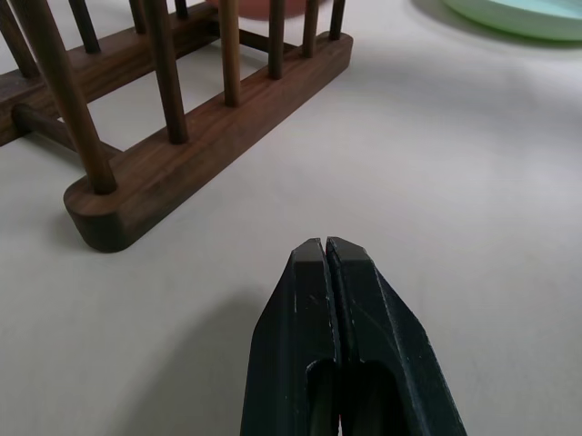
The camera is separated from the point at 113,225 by 4.9 inches.
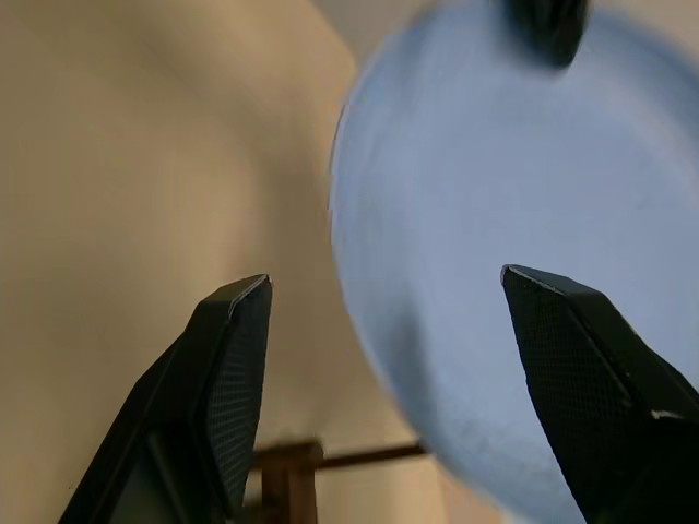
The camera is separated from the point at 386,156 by 5.5 inches.
